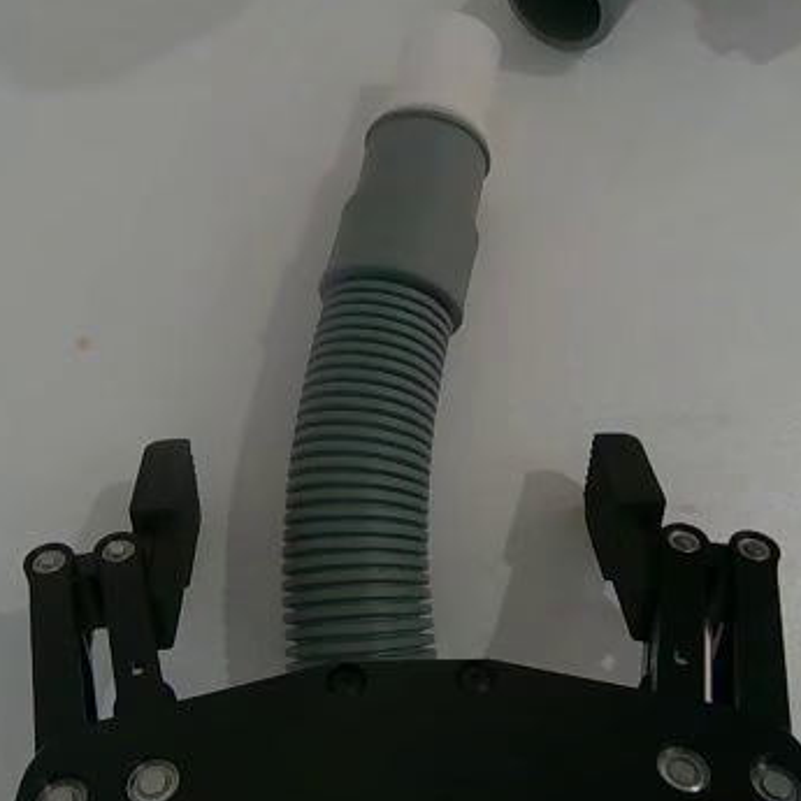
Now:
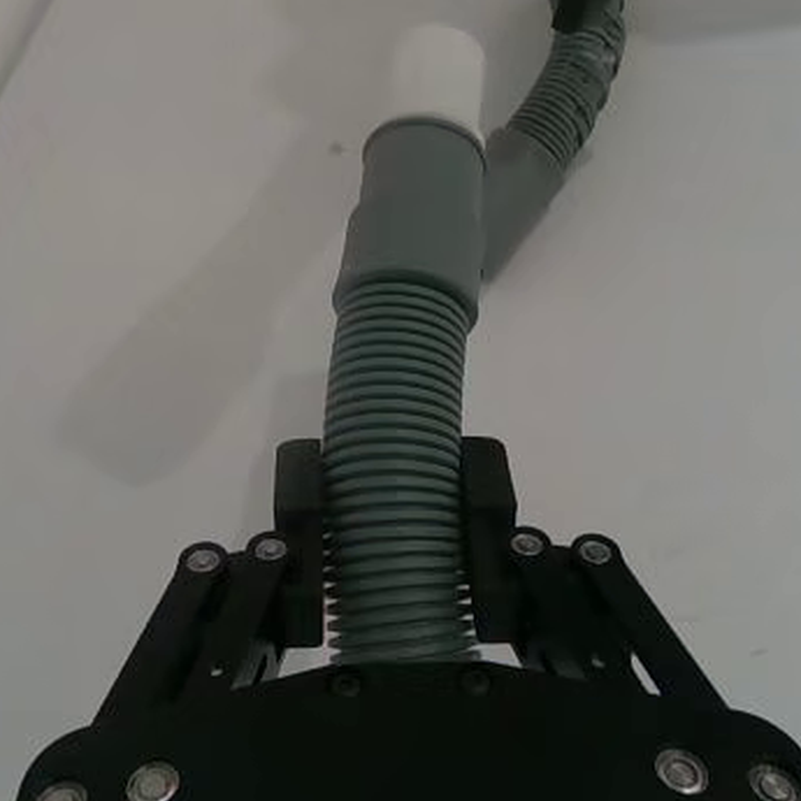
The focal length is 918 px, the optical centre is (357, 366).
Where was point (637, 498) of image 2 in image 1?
[672, 353]
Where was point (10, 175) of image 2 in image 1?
out of view
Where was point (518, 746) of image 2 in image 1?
on the gripper
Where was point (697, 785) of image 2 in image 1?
on the gripper
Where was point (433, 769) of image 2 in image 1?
on the gripper
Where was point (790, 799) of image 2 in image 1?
on the gripper
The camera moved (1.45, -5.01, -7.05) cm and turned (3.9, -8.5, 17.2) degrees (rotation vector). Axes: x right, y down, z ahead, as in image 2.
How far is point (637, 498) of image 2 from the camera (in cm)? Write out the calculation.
Same point in image 1: (672, 353)
Lens distortion: small
Corrected for the turn = (672, 353) rotated by (-3.9, 8.5, -17.2) degrees = (821, 296)
Disparity in y = 296 - 498 = -202 px
Pixels from centre = 296 - 366 = -70 px
Depth = (focal length * move down - pixels from centre * move ahead) / disparity = (918 * (-5.01) - (-70) * (-7.05)) / (-202) = (-4599.18 - 493.5) / (-202) = -5092.68 / (-202) = 25.2 cm
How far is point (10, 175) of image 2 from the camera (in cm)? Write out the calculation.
Same point in image 1: out of view, so can't triangulate
Depth by eye: about 35.1 cm
